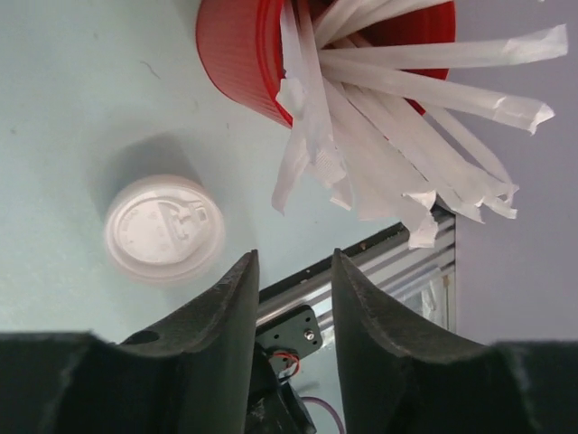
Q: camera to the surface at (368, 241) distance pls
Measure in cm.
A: 45.7 centimetres
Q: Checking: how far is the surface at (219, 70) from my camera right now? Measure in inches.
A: 10.4 inches
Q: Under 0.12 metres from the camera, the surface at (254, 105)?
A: no
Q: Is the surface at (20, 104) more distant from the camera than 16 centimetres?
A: yes
